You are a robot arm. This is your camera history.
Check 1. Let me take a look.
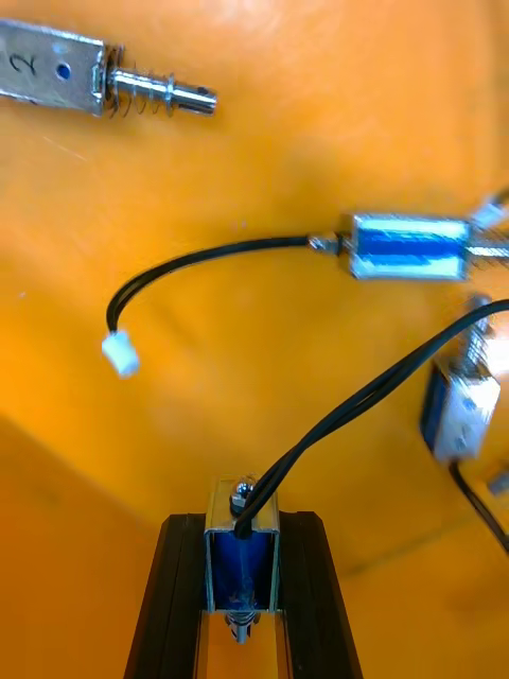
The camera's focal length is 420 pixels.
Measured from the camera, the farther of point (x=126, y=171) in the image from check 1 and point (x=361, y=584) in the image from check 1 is point (x=361, y=584) in the image from check 1.
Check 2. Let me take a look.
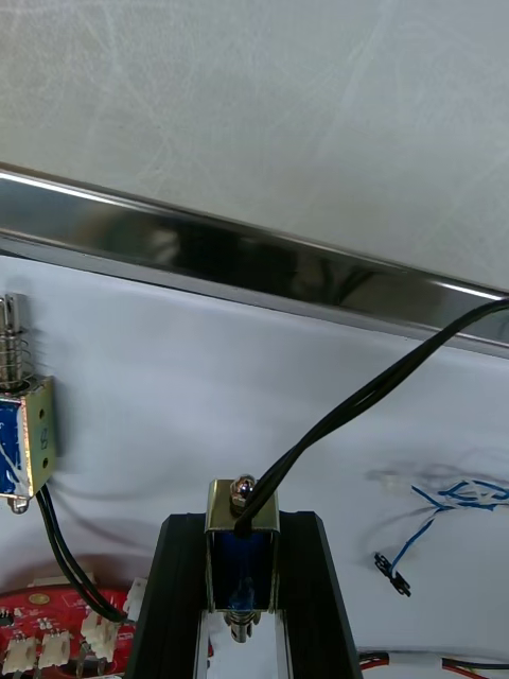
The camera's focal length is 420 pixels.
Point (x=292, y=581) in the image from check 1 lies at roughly 8.0 centimetres from the camera.
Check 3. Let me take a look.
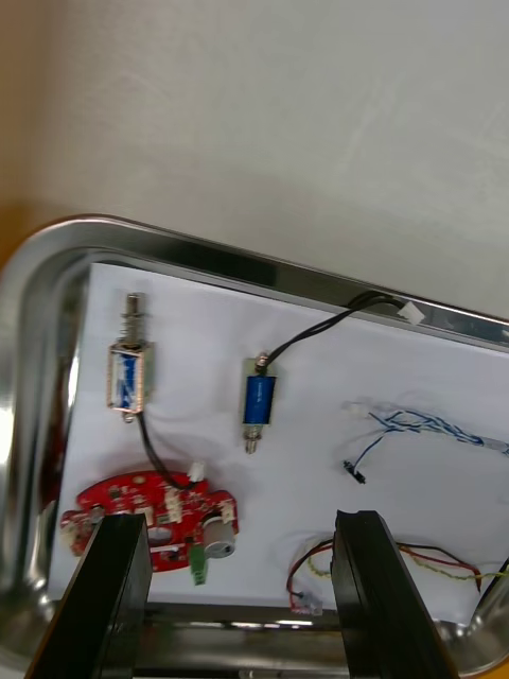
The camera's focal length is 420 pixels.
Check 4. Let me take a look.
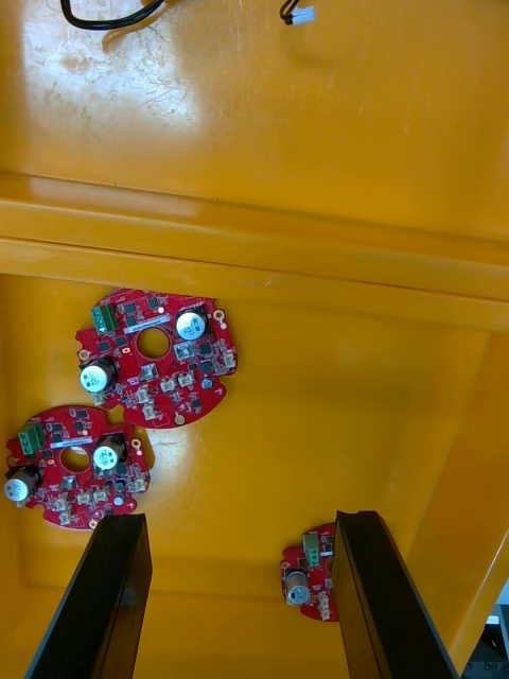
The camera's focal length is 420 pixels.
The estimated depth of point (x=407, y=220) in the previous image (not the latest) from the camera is 18.6 centimetres.
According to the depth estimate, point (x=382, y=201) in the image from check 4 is 22.9 centimetres from the camera.
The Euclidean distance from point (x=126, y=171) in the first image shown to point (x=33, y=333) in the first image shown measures 6.0 centimetres.
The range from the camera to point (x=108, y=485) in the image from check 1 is 16.1 centimetres.
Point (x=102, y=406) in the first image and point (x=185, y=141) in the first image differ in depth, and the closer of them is point (x=185, y=141) in the first image.
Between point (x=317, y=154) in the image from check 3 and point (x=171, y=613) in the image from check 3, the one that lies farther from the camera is point (x=171, y=613) in the image from check 3.
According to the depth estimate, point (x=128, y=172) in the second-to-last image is 16.3 centimetres from the camera.
